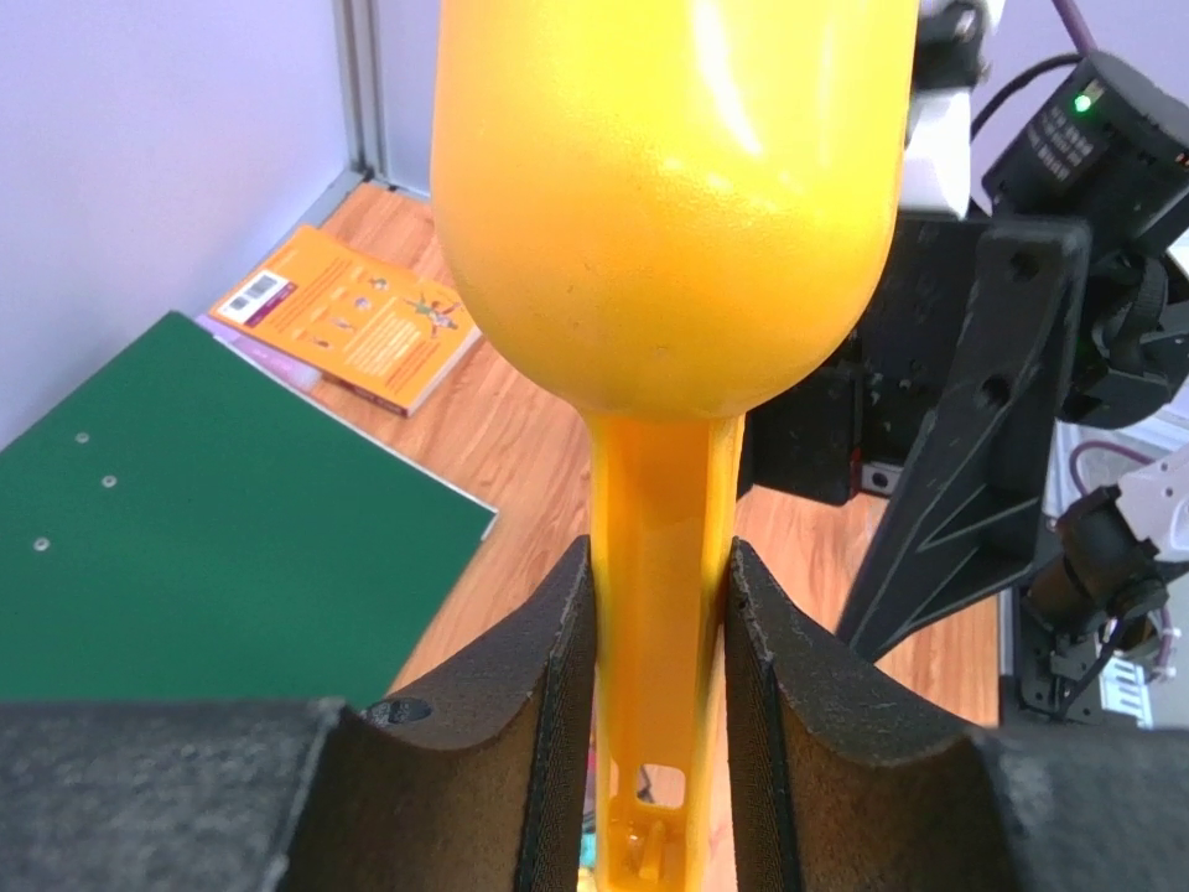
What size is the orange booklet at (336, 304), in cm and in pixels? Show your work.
Physical span ≈ 19.9 cm
Edges: (260, 267), (455, 364)
Span in the image = sqrt((455 - 260)^2 + (364 - 267)^2) = 218 px
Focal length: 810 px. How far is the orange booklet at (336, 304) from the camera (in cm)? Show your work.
Depth = focal length * physical span / span in the image = 810 * 19.9 / 218 = 73.9 cm
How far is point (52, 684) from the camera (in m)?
0.458
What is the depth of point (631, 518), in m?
0.119
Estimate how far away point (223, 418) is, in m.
0.573
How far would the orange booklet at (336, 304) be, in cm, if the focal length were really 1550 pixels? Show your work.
Depth = focal length * physical span / span in the image = 1550 * 19.9 / 218 = 141.5 cm
